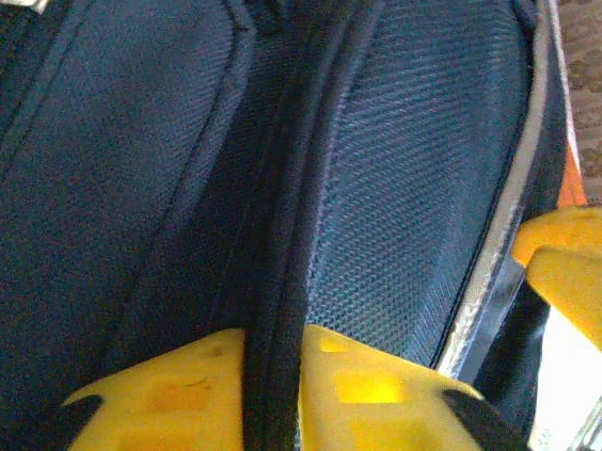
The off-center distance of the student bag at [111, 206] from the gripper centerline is 3.5 centimetres to the left.
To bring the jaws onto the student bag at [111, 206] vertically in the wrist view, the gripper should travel 3.0 centimetres up.
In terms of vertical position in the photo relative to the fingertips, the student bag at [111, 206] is further up.
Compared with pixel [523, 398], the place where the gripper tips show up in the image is higher.
